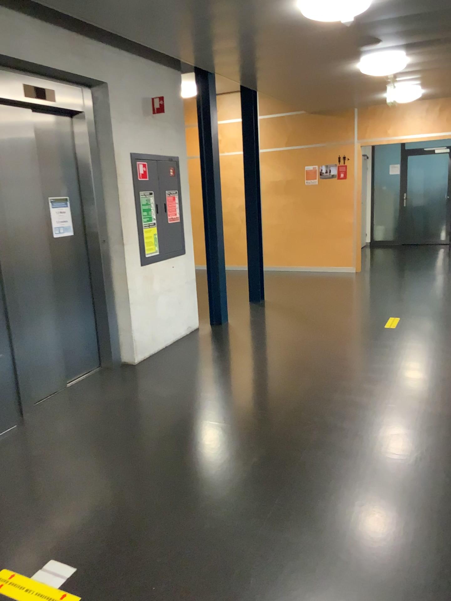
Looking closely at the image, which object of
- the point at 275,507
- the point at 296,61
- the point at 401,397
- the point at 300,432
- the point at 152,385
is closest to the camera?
the point at 275,507

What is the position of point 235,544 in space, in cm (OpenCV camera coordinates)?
(4, 103, 206)

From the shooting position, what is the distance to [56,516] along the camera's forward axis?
2.31 meters

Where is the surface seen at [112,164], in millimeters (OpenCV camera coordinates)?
(-908, -1053, 4051)

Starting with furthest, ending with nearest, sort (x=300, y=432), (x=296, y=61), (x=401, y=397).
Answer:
(x=296, y=61) > (x=401, y=397) > (x=300, y=432)

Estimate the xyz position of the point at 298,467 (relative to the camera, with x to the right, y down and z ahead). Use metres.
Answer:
(0.39, 0.91, 2.61)

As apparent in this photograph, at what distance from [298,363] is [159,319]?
1431 mm

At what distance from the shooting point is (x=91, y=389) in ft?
12.5

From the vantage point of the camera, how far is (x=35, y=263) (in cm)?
356

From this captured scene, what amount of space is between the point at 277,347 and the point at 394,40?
2684 mm

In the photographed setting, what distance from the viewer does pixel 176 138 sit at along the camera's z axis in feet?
16.2

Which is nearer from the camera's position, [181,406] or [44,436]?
[44,436]

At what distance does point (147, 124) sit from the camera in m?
4.46

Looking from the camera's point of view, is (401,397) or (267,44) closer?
(401,397)

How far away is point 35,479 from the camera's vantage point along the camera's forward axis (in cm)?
262

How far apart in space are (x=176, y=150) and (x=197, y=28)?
1565 mm

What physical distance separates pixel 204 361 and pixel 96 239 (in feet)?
4.56

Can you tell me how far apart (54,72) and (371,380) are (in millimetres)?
3163

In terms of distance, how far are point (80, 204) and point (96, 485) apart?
91.3 inches

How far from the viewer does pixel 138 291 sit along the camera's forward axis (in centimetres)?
443

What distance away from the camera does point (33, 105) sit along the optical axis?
11.3 ft

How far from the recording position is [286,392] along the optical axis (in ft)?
11.7
